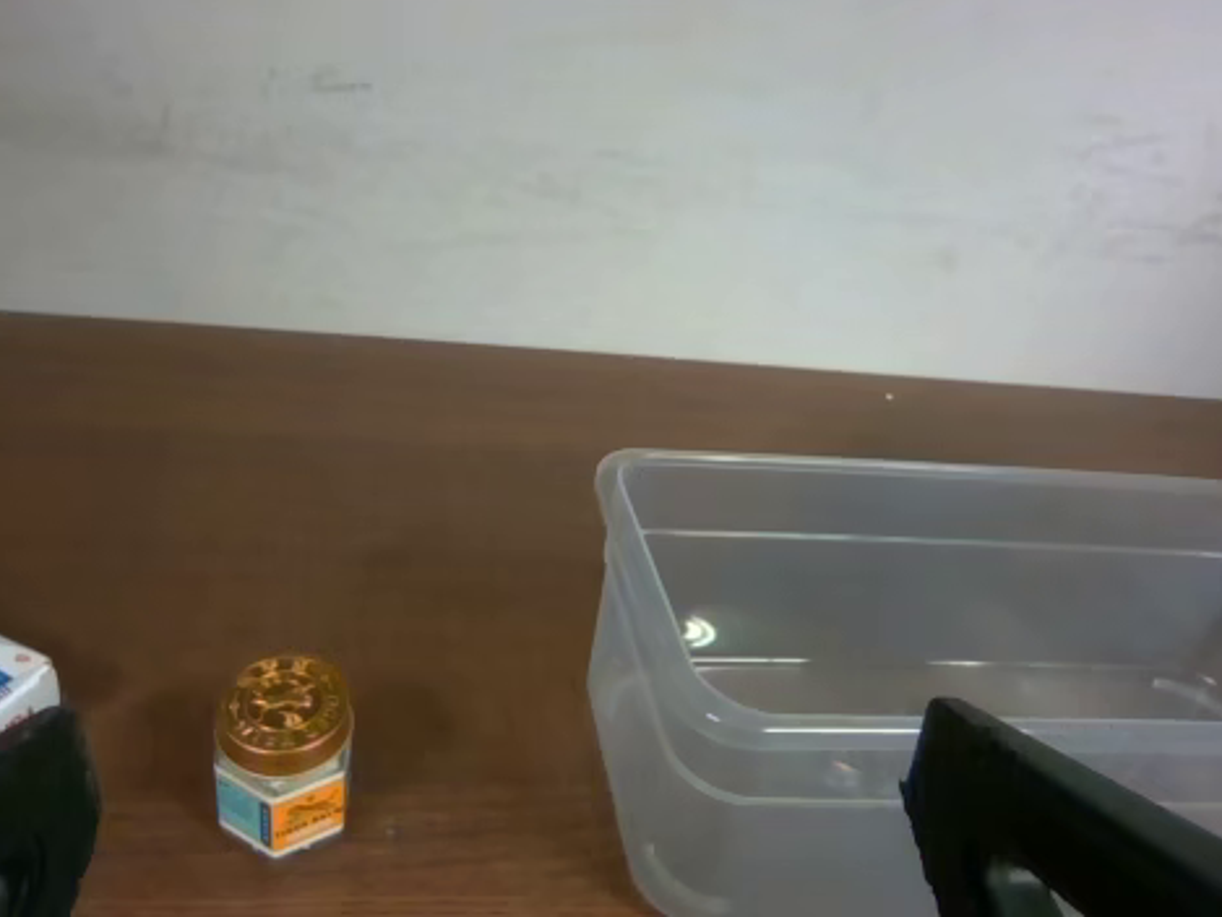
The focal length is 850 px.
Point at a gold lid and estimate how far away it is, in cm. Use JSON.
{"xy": [285, 709], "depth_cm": 24.7}
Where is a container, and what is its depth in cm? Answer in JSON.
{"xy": [835, 590], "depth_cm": 34.9}
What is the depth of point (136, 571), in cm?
37.1
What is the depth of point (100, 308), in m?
0.594
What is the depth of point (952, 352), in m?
0.675
